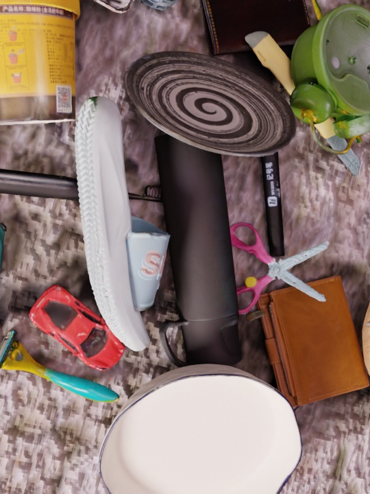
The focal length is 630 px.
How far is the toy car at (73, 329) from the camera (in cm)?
64.7
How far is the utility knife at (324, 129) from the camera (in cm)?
70.6
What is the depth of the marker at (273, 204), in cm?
70.3
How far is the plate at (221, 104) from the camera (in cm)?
63.0
